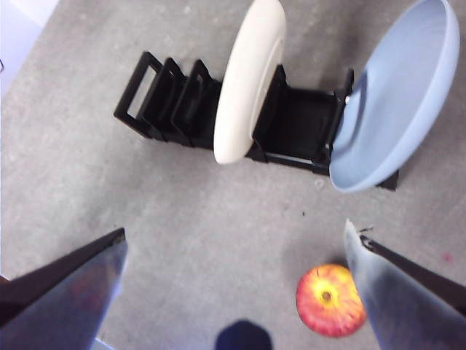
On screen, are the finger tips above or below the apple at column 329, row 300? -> The finger tips appear above the apple at column 329, row 300 in the image.
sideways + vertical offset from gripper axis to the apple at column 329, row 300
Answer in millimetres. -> In the end effector's frame, pointing the fingers straight at the apple at column 329, row 300 calls for a shift of 89 millimetres to the right and 160 millimetres down.
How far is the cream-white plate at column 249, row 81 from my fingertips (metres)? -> I'd put it at 0.206 metres.
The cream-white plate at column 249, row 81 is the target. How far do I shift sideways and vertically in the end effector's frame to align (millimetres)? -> It's 10 millimetres to the right and 42 millimetres up in the gripper's frame.
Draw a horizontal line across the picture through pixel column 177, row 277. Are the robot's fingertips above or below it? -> The robot's fingertips appear above pixel column 177, row 277 in the picture.
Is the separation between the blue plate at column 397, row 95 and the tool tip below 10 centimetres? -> no
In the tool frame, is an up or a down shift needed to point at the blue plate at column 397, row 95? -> In the gripper frame, the vertical direction toward the blue plate at column 397, row 95 is up.
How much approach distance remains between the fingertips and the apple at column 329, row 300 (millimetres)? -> 140 millimetres from the fingertips.
